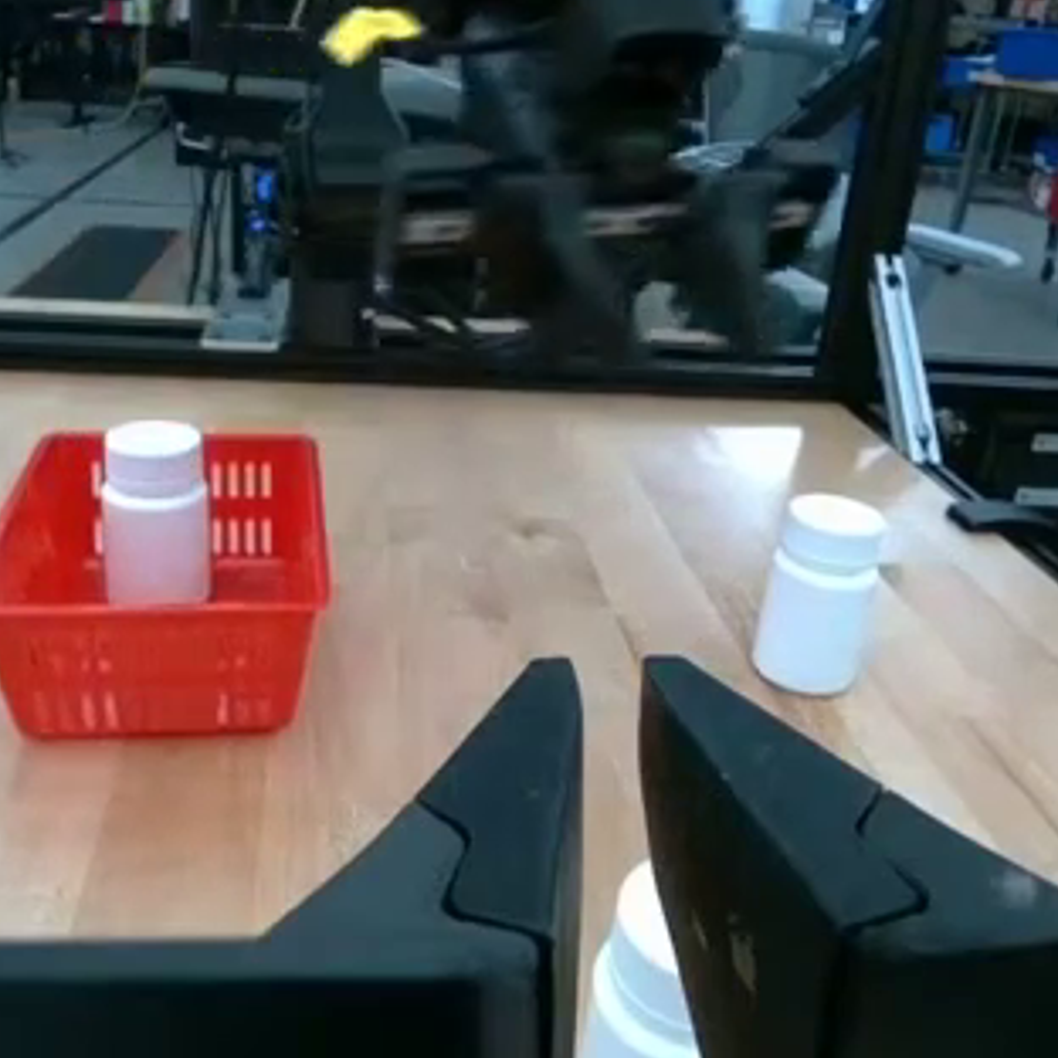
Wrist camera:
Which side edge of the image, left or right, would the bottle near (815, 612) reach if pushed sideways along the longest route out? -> left
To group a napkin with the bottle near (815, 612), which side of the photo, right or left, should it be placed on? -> right
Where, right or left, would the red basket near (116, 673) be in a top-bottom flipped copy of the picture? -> left
